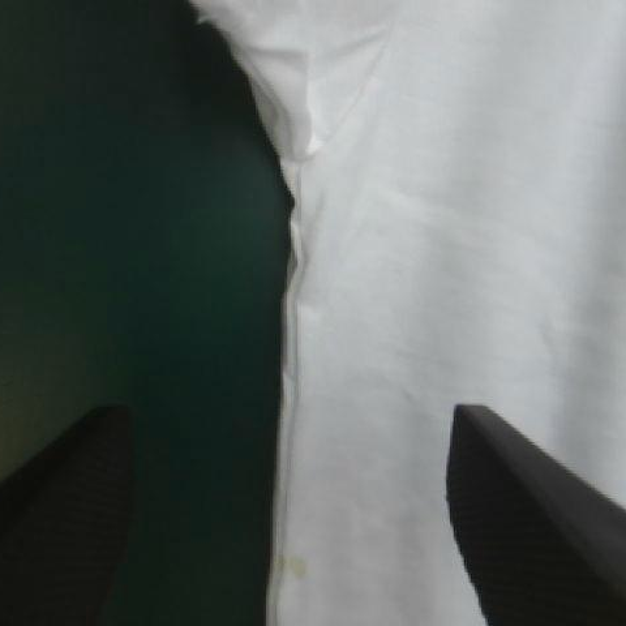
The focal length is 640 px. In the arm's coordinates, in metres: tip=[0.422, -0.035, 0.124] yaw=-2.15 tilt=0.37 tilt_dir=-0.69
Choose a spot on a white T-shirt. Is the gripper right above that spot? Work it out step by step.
White T-shirt: at (496, 162)
Where the gripper would land: (289, 411)
Gap right in the picture ≈ 0.053 m
Gap up in the picture ≈ 0.060 m
Picture right, in the arm's axes = (cos(yaw), sin(yaw)) = (cos(-2.15), sin(-2.15)) = (-0.547, -0.837)
Picture up, in the arm's axes = (-sin(yaw), cos(yaw)) = (0.837, -0.547)
Move = gap right * picture right + gap up * picture up = 0.053 * (-0.547, -0.837) + 0.060 * (0.837, -0.547) = (0.021, -0.077) m
New position = tip + move = (0.422, -0.035) + (0.021, -0.077) = (0.443, -0.112) m
Length of the move = sqrt(0.021^2 + (-0.077)^2) = 0.080 m
Lined up (within 0.02 m)? 0.080 >= 0.02, so no
